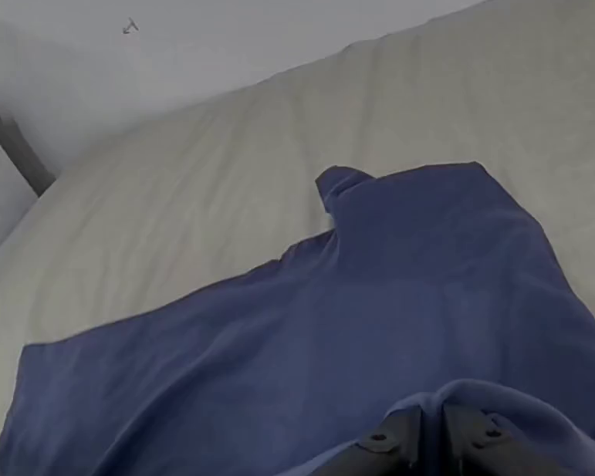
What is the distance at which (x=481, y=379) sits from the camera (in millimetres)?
237

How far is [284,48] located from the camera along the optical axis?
1.009 metres

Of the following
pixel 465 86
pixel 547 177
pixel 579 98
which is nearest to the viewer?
pixel 547 177

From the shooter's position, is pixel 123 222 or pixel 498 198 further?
pixel 123 222

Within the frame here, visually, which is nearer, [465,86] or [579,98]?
[579,98]

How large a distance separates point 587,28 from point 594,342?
0.528 m

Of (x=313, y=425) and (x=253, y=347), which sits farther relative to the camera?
(x=253, y=347)

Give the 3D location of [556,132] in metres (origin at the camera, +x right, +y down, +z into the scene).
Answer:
(0.246, -0.105, 0.364)

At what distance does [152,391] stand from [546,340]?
32.0cm

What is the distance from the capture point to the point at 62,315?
0.581 metres

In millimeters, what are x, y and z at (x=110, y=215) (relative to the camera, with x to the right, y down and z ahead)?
(-335, -36, 754)

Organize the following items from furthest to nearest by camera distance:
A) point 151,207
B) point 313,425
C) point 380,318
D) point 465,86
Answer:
point 151,207
point 465,86
point 380,318
point 313,425

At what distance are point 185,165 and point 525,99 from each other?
550mm

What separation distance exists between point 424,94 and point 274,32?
1.899ft

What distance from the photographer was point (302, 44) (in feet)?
3.255

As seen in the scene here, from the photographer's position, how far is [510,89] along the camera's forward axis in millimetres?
459

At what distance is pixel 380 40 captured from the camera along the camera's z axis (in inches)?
32.92

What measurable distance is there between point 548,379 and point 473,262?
0.353 ft

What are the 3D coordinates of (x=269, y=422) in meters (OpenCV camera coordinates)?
(-0.025, 0.128, 0.296)

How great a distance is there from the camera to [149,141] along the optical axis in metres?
1.006

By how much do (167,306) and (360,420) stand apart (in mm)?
265

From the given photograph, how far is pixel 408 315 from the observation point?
297 millimetres

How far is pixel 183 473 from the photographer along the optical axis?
11.80 inches
